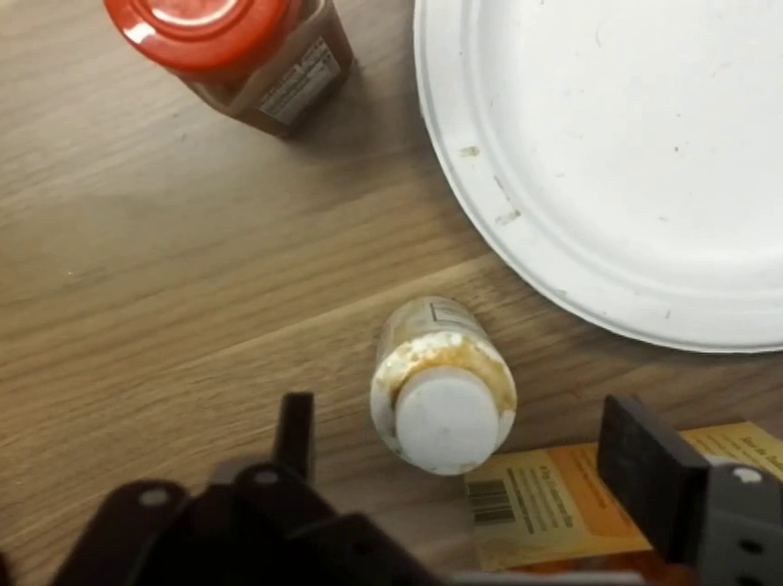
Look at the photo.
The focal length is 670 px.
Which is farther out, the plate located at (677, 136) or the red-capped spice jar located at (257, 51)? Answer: The plate
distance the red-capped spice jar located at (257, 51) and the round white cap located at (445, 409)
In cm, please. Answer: Around 9.5 centimeters
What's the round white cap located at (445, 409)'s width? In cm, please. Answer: Around 2.5 centimeters
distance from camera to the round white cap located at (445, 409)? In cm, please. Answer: Around 16.7 centimeters
